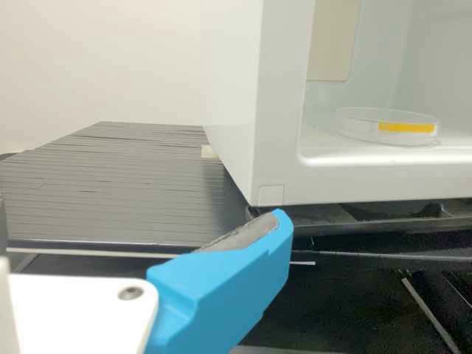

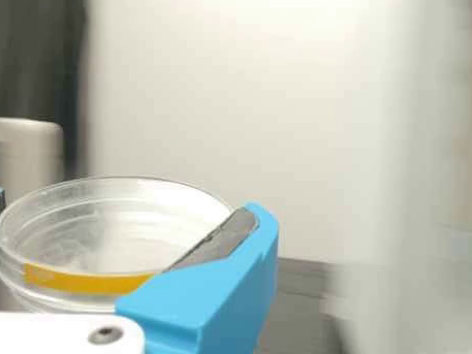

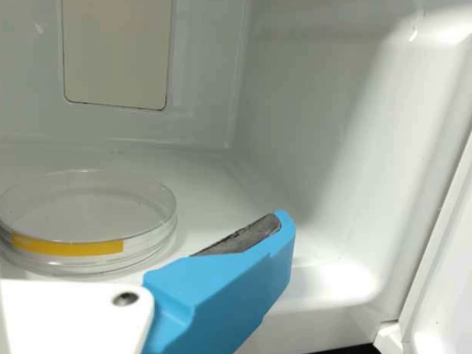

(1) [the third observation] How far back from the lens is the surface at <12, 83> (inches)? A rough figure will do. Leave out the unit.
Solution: 13
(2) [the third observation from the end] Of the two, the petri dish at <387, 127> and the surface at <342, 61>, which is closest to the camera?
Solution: petri dish at <387, 127>
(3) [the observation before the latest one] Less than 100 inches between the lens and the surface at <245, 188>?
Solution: Yes.
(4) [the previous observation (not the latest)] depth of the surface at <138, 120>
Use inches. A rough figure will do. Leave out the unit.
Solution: 43
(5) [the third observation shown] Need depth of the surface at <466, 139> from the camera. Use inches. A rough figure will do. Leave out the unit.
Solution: 6
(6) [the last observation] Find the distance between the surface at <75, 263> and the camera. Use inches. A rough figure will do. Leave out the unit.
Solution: 6
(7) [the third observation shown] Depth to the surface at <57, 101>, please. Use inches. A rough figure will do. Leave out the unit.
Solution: 14
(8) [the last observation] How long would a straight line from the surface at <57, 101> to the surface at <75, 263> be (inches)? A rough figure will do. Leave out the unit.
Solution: 10
